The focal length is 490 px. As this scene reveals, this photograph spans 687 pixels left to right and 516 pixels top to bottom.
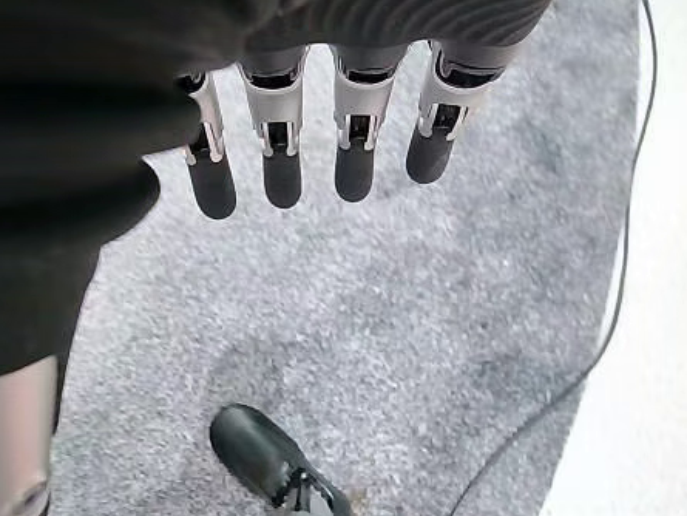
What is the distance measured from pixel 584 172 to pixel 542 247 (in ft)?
0.474

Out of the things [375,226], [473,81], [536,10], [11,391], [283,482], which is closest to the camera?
[11,391]

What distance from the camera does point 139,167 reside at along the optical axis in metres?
0.067

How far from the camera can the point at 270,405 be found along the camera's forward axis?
566 millimetres

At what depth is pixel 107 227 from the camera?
62 mm

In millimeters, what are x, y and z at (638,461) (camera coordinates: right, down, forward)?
(386, 268, 645)

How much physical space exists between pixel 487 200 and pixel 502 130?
4.51 inches

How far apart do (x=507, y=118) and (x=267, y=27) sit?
0.701m

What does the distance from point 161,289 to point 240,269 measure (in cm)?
9.8

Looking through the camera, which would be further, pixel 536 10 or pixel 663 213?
pixel 663 213

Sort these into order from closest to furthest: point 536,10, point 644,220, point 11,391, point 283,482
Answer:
point 11,391
point 536,10
point 283,482
point 644,220

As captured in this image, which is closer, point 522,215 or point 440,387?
point 440,387

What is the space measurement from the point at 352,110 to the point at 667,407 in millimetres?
713

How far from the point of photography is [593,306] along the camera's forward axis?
69.2cm

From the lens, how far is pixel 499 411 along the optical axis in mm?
621

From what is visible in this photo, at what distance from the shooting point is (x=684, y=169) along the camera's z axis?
31.51 inches

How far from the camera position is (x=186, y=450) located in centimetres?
53.4

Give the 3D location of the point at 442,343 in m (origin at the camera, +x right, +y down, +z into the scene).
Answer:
(0.129, 0.113, 0.631)

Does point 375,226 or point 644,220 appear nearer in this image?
point 375,226

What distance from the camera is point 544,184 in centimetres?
73.3

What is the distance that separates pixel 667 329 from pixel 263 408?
57.5cm

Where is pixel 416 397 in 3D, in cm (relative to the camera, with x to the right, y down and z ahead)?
(9.2, 17.7, 60.5)

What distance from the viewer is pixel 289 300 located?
0.606 meters
